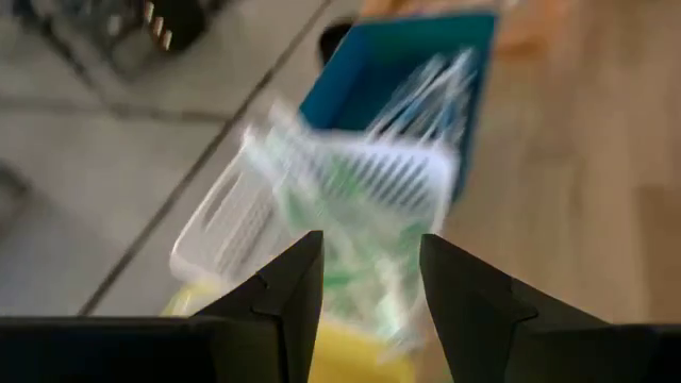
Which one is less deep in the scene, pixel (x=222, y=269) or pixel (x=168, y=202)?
pixel (x=222, y=269)
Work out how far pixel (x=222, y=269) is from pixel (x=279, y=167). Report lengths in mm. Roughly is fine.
102 mm
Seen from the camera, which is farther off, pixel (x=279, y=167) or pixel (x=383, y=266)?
pixel (x=279, y=167)
